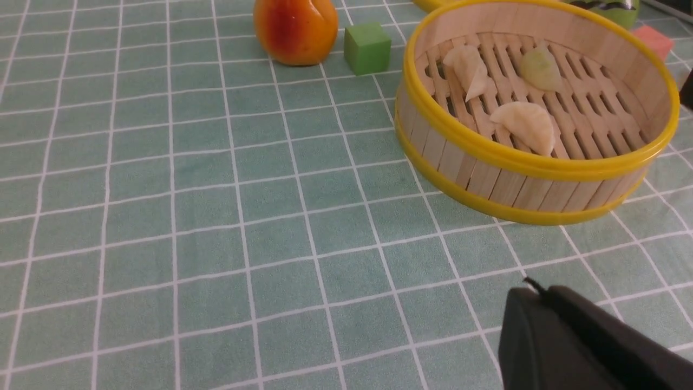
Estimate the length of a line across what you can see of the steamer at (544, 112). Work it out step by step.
Actual span ≈ 20.5 cm
Opposite edges: (398, 86), (673, 136)
Span in the image = √((673 − 398)² + (136 − 86)²) = 280 px
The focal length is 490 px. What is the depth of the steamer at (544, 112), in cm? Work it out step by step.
Distance from the camera = focal length × actual span / span in the image = 490 × 20.5 / 280 = 35.9 cm
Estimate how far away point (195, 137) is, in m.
0.416
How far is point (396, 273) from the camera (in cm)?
34.2
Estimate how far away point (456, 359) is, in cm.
30.5
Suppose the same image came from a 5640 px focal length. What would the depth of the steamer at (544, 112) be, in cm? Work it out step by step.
Distance from the camera = focal length × actual span / span in the image = 5640 × 20.5 / 280 = 412.9 cm
